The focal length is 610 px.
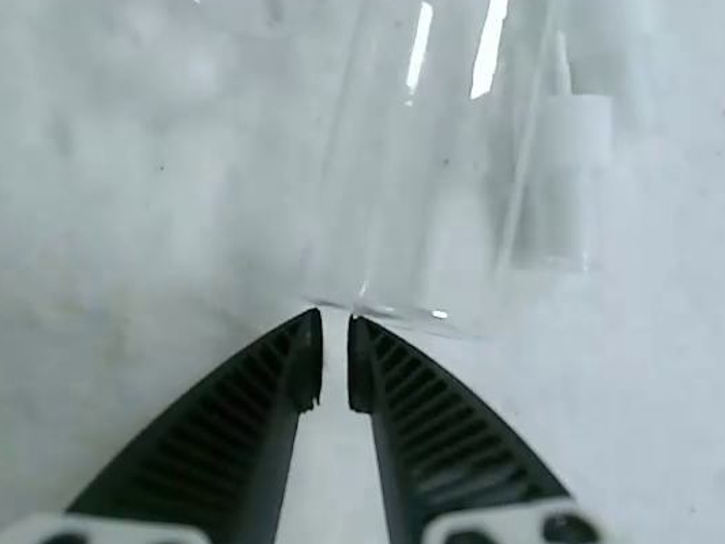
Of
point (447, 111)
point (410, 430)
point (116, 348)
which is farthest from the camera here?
point (447, 111)

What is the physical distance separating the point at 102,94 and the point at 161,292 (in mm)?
47

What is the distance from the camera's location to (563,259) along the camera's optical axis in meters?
0.181

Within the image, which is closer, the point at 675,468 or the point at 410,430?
the point at 410,430

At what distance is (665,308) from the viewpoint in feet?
0.633

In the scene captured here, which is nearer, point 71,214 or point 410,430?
point 410,430

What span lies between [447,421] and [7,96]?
0.118m

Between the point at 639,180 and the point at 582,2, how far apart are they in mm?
57

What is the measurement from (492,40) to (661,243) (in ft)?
0.270

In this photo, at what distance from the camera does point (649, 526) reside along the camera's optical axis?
188 millimetres

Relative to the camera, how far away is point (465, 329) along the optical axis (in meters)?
0.171

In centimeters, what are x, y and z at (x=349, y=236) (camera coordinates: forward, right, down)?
(16.2, -0.3, -0.9)

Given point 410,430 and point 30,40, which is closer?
point 410,430

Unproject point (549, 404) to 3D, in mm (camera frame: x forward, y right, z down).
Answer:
(179, 55, 39)

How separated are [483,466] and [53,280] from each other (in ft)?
0.326

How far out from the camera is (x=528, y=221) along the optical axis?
0.580 ft

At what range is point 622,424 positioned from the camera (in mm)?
187

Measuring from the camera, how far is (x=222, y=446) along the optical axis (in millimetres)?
98

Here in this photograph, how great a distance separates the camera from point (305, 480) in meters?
0.153

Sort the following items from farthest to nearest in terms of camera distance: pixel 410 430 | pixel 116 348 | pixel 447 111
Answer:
pixel 447 111 > pixel 116 348 > pixel 410 430

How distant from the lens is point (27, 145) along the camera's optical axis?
5.41 inches

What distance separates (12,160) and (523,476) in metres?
0.123

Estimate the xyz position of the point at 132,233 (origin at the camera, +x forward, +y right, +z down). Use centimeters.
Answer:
(14.1, -5.2, -0.9)
